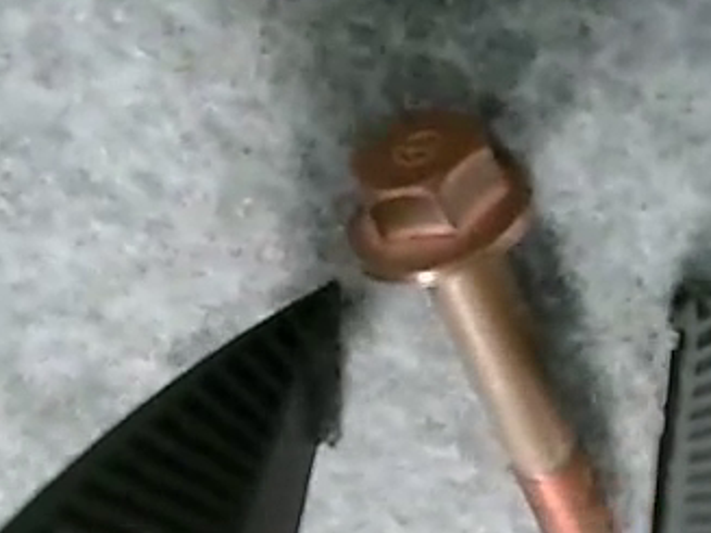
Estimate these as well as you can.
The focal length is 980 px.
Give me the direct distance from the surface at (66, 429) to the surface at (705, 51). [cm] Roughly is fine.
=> Straight line: 10 centimetres.
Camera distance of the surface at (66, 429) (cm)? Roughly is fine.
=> The surface at (66, 429) sits about 14 centimetres away.
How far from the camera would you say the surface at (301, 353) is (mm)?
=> Maybe 116 millimetres.
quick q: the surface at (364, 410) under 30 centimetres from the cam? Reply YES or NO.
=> YES.
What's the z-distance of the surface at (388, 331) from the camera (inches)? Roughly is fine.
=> I'd say 5 inches.
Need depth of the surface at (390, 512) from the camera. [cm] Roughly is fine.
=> Roughly 14 centimetres.
